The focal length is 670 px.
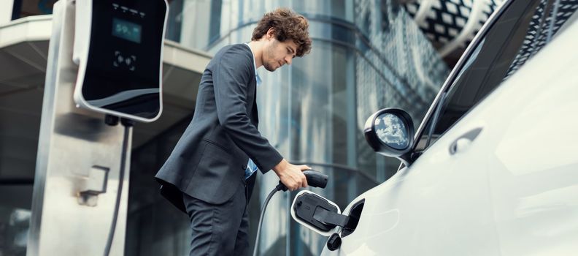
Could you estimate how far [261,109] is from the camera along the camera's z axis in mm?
7992

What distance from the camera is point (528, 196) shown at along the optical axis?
1310 millimetres

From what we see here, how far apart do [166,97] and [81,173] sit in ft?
15.5

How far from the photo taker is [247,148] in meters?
2.24

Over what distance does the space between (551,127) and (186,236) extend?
760 centimetres

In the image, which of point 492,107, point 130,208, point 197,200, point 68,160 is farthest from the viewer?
point 130,208

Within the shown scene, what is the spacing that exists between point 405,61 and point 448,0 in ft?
10.1

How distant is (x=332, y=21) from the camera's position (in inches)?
335

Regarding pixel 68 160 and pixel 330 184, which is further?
pixel 330 184

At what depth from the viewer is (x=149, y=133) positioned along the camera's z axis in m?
9.40

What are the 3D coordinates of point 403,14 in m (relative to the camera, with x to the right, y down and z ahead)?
(1.81, -1.80, 10.65)

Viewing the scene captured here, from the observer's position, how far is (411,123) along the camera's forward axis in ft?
6.33

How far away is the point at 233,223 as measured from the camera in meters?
2.20

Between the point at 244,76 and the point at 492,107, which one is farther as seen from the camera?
the point at 244,76

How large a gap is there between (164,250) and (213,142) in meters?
7.02

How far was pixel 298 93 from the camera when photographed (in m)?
8.05

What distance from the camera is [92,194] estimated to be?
3.41 meters

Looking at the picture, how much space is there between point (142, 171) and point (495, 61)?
27.8 feet

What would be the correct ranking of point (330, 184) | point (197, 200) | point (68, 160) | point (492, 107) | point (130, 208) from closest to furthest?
1. point (492, 107)
2. point (197, 200)
3. point (68, 160)
4. point (330, 184)
5. point (130, 208)

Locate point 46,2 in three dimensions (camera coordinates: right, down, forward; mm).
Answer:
(-4072, -2100, 11258)

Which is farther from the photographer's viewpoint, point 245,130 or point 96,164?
point 96,164

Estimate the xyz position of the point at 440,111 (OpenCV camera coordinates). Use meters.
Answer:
(0.44, -0.05, 1.94)

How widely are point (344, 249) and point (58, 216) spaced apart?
70.8 inches
